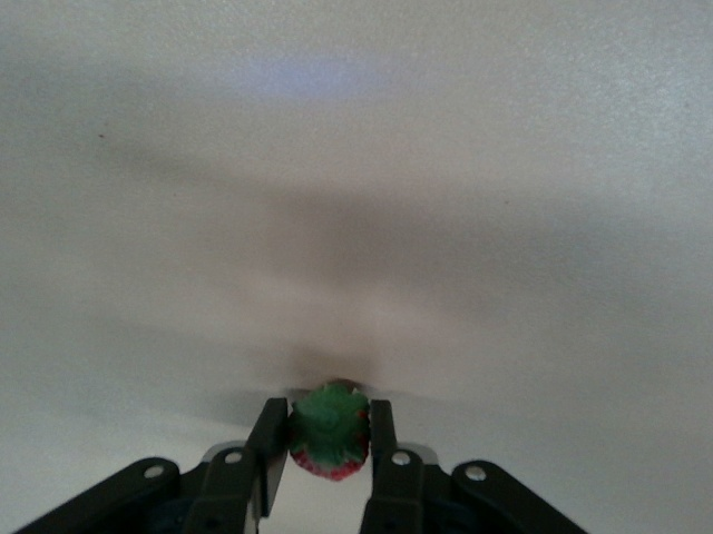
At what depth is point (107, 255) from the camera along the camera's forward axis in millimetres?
139

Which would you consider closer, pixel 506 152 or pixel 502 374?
pixel 506 152

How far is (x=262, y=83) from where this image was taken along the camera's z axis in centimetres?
12.2

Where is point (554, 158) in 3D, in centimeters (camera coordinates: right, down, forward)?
(6.0, -3.4, 13.1)

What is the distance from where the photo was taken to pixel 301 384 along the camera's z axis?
15.9 cm

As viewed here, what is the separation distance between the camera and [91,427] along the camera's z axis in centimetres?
16.4

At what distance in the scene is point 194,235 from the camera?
5.42 inches

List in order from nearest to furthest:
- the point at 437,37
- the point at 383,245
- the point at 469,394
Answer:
the point at 437,37, the point at 383,245, the point at 469,394

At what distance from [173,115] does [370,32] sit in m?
0.061

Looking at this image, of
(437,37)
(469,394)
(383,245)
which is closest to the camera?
(437,37)

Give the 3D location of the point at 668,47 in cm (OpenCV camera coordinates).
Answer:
(8.7, -6.3, 12.1)

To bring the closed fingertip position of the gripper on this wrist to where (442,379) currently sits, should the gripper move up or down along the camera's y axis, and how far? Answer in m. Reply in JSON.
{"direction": "up", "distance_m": 0.019}

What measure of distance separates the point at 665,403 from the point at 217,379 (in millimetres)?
170

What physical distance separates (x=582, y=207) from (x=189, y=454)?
0.556ft

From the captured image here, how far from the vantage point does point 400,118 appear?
0.414 ft

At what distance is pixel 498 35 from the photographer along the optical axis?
0.119 m

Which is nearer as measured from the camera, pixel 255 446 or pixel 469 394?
pixel 255 446

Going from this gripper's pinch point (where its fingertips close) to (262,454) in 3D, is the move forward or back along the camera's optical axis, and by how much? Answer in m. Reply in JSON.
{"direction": "back", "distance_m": 0.040}

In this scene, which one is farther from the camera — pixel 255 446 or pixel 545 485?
pixel 545 485

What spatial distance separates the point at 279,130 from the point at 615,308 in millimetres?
128

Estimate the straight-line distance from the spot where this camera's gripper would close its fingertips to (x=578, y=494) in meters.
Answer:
0.111

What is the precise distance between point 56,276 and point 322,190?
0.307 ft

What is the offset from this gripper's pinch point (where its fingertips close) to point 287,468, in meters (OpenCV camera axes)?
(-0.018, 0.021, 0.009)

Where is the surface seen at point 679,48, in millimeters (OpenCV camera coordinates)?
(90, -62, 121)

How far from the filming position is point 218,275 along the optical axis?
143mm

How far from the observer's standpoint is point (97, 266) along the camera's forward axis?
0.462 ft

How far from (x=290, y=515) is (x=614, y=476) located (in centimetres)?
13.7
